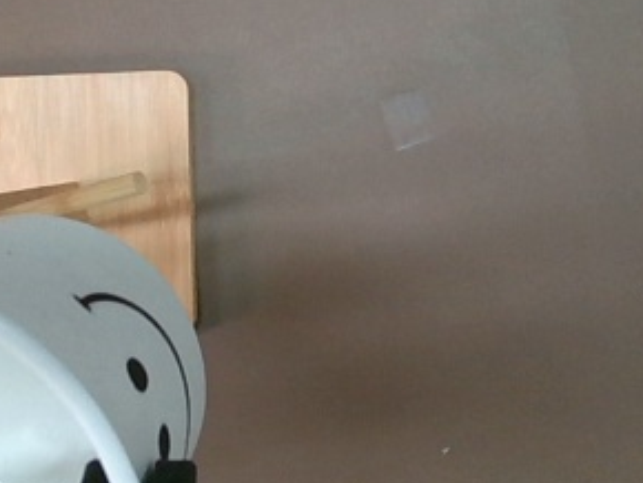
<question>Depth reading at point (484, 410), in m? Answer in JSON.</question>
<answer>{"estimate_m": 0.516}</answer>
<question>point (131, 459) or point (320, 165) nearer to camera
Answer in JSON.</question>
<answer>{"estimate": "point (131, 459)"}</answer>
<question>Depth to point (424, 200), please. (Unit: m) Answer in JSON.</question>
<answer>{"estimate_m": 0.503}</answer>
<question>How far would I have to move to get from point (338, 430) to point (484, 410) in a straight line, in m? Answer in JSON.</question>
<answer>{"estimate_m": 0.084}</answer>
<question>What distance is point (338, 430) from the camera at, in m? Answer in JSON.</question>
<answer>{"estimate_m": 0.520}</answer>
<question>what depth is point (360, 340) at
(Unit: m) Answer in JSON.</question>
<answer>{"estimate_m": 0.513}</answer>
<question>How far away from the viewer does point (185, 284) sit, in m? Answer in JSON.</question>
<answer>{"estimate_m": 0.505}</answer>
